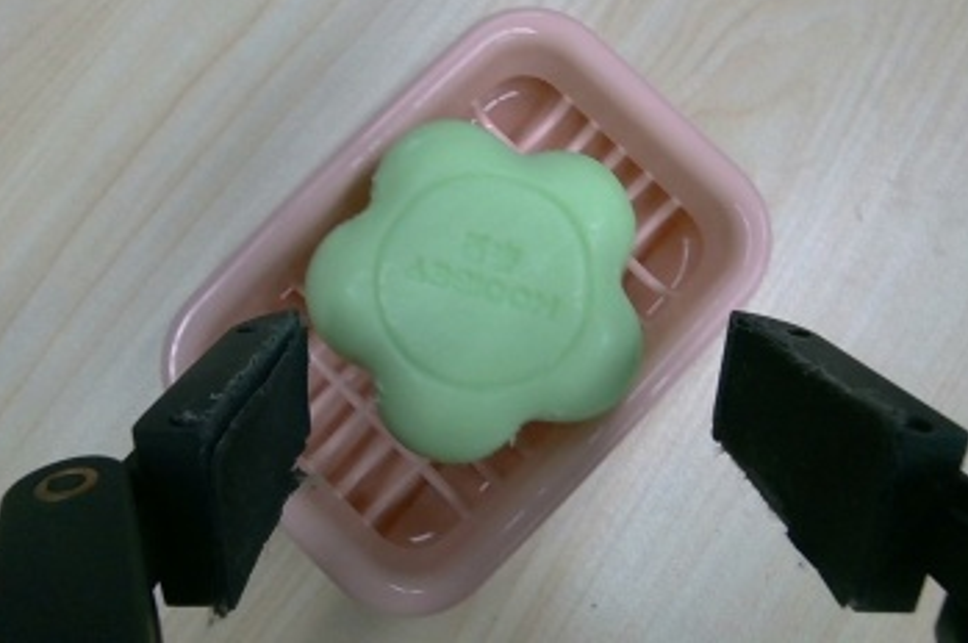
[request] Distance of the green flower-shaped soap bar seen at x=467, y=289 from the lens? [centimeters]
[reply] 11 centimeters
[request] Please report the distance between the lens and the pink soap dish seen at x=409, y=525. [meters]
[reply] 0.14 meters
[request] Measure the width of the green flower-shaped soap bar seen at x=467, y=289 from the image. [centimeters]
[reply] 6 centimeters
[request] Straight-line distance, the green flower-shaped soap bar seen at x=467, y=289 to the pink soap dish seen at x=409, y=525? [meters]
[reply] 0.06 meters
